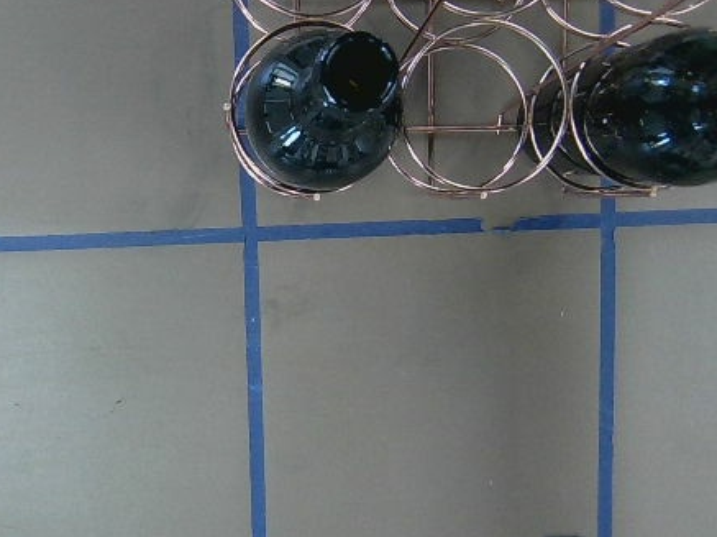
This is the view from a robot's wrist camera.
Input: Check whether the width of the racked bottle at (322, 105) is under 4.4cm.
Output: No.
